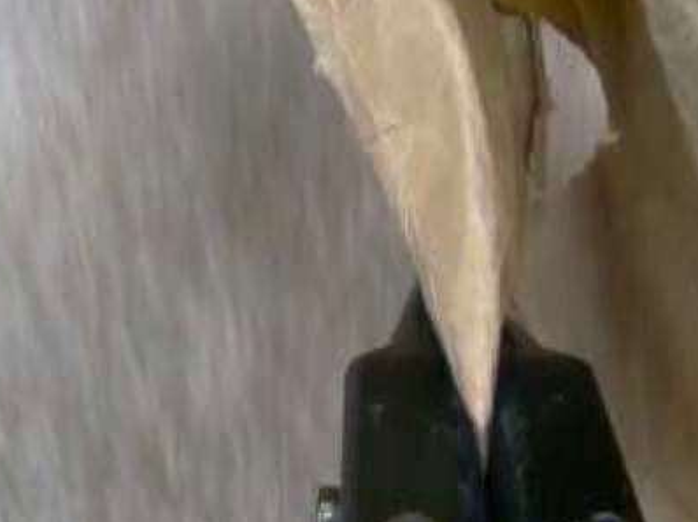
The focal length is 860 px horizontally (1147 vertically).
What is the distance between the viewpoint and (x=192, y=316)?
0.151 m

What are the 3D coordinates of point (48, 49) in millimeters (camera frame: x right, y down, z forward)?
(-57, -30, 166)

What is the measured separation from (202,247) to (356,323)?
30mm

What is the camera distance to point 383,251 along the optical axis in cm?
16.0

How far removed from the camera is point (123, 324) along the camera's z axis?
0.149 metres

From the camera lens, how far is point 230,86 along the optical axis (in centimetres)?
16.7

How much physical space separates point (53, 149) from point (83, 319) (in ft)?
0.087

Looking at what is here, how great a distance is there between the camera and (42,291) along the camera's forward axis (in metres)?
0.149

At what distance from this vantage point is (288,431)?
0.477ft

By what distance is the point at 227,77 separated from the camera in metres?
0.168

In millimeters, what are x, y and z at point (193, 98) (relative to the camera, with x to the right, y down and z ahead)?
(-30, -23, 165)

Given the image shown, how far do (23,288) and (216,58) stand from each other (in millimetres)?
49

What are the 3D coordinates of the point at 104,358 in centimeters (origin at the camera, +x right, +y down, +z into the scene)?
(-4.2, 1.3, 14.7)

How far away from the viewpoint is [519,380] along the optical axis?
117 millimetres

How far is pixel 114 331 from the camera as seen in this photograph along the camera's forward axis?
14.8cm

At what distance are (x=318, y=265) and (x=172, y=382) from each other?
3.1 centimetres
